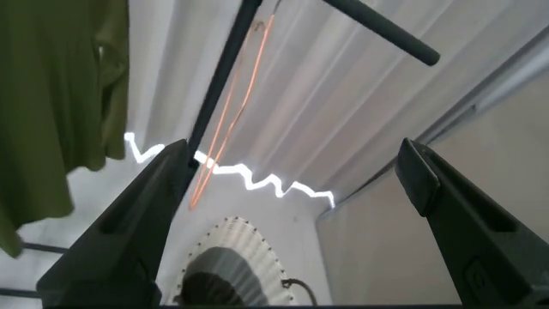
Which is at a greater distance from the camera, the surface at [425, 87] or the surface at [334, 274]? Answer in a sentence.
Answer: My answer is the surface at [334, 274].
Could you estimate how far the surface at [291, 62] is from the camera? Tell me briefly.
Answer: About 109 cm from the camera.
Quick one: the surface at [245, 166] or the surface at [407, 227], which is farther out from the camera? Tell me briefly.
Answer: Probably the surface at [245, 166].
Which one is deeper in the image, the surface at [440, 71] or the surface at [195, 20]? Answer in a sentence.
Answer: The farther one is the surface at [440, 71].
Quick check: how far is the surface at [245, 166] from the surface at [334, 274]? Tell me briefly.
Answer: 73 cm
